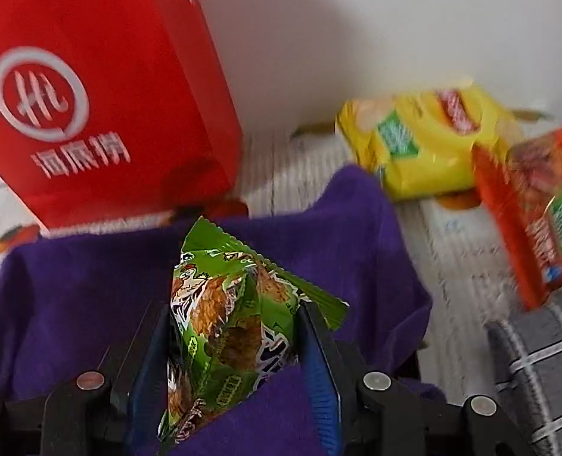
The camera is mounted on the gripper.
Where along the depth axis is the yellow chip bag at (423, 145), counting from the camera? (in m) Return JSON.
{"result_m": 0.269}

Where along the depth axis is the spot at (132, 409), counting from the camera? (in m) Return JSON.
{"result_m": 0.066}

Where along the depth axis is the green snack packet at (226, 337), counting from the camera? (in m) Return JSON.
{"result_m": 0.093}

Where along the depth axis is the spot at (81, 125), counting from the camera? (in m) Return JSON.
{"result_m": 0.241}

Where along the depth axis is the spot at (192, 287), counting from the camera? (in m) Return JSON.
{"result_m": 0.106}

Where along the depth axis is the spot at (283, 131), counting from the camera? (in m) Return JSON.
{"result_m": 0.388}

